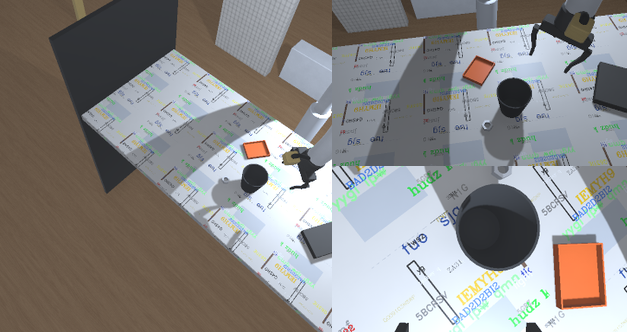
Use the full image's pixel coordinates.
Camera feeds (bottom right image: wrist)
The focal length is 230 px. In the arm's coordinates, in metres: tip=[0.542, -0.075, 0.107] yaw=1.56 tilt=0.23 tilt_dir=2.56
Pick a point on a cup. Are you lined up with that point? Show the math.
Cup: pixel (498, 227)
Spot straight below the gripper: (447, 284)
Offset right in the picture ≈ 0.072 m
Offset up in the picture ≈ 0.079 m
Picture right, in the arm's axes = (cos(yaw), sin(yaw)) = (cos(1.56), sin(1.56)) = (0.011, 1.000)
Picture up, in the arm's axes = (-sin(yaw), cos(yaw)) = (-1.000, 0.011)
Move = offset right × picture right + offset up × picture up = 0.072 × (0.011, 1.000) + 0.079 × (-1.000, 0.011) = (-0.078, 0.073) m
Goal = tip + move = (0.542, -0.075) + (-0.078, 0.073) = (0.464, -0.002) m
Length of the move = √((-0.078)² + 0.073²) = 0.107 m
Lined up (within 0.02 m)? 0.107 ≥ 0.02, so no
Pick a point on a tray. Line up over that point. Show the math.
Tray: pixel (579, 276)
Spot straight below the gripper: (447, 284)
Offset right in the picture ≈ 0.196 m
Offset up in the picture ≈ 0.008 m
Picture right, in the arm's axes = (cos(yaw), sin(yaw)) = (cos(1.56), sin(1.56)) = (0.011, 1.000)
Picture up, in the arm's axes = (-sin(yaw), cos(yaw)) = (-1.000, 0.011)
Move = offset right × picture right + offset up × picture up = 0.196 × (0.011, 1.000) + 0.008 × (-1.000, 0.011) = (-0.006, 0.196) m
Goal = tip + move = (0.542, -0.075) + (-0.006, 0.196) = (0.536, 0.121) m
Length of the move = √((-0.006)² + 0.196²) = 0.196 m
Lined up before the move (within 0.02 m)? 0.196 ≥ 0.02, so no
